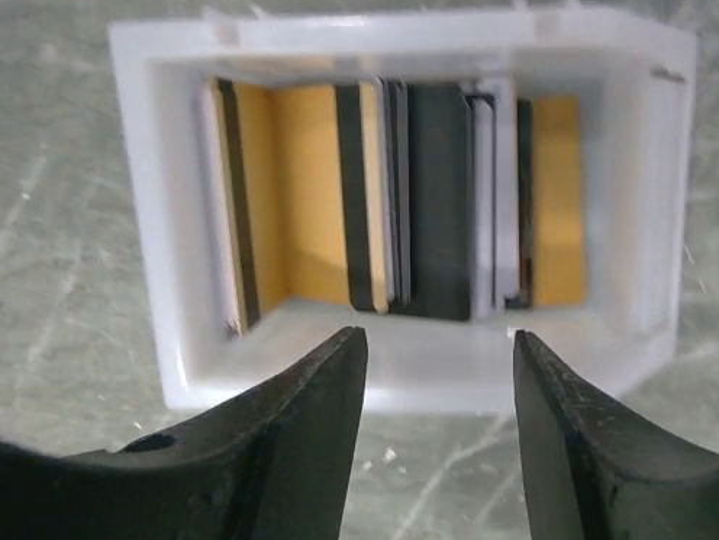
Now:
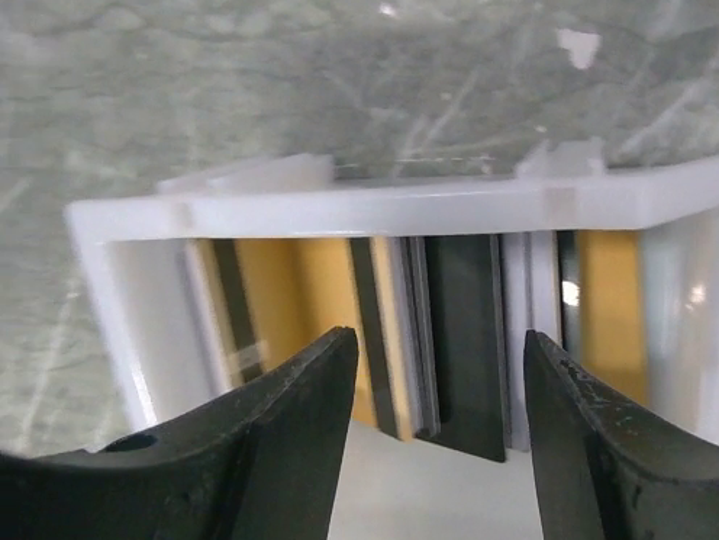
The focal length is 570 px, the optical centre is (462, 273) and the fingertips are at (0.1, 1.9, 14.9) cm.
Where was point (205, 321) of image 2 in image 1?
[212, 165]
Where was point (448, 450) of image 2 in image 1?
[418, 318]
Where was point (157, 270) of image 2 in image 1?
[176, 110]
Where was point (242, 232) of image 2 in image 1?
[281, 49]
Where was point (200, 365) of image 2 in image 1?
[202, 217]
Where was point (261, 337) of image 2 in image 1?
[250, 198]
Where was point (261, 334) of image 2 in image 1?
[251, 195]
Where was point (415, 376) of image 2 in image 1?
[391, 239]
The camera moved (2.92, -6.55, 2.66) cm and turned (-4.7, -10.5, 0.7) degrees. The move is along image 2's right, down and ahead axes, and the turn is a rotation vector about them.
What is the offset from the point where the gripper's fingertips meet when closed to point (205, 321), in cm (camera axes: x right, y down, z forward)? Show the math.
Match in image 1: (212, 165)
Lens distortion: small
With the camera's turn undone = (212, 165) rotated by (4.7, 10.5, -0.7) degrees = (324, 126)
Parallax in y = 126 - 321 = -195 px
Pixels from centre = 126 - 273 = -147 px
Depth = (focal length * move down - pixels from centre * move ahead) / parallax = (570 * (-6.55) - (-147) * 2.66) / (-195) = (-3733.5 - (-391.02)) / (-195) = -3342.48 / (-195) = 17.1 cm
Right of the camera = (x - centre x) * depth / focal length = (205 - 462) * 17.1 / 570 = -7.7 cm
Down from the camera = (y - centre y) * depth / focal length = (321 - 273) * 17.1 / 570 = 1.4 cm
From the fingertips = (right, down, depth) - fingertips = (-7.7, 1.4, 17.1) - (0.1, 1.9, 14.9) = (-7.8, -0.5, 2.2) cm
Is that point where the fingertips would close? no
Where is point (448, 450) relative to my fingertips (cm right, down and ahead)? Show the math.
Match in image 1: (418, 318)
Lens distortion: small
With the camera's turn undone = (418, 318) rotated by (4.7, 10.5, -0.7) degrees = (523, 271)
Parallax in y = 271 - 450 = -179 px
Pixels from centre = 271 - 273 = -2 px
Depth = (focal length * move down - pixels from centre * move ahead) / parallax = (570 * (-6.55) - (-2) * 2.66) / (-179) = (-3733.5 - (-5.32)) / (-179) = -3728.18 / (-179) = 20.8 cm
Right of the camera = (x - centre x) * depth / focal length = (448 - 462) * 20.8 / 570 = -0.5 cm
Down from the camera = (y - centre y) * depth / focal length = (450 - 273) * 20.8 / 570 = 6.5 cm
From the fingertips = (right, down, depth) - fingertips = (-0.5, 6.5, 20.8) - (0.1, 1.9, 14.9) = (-0.6, 4.6, 5.9) cm
Is that point where the fingertips would close? no
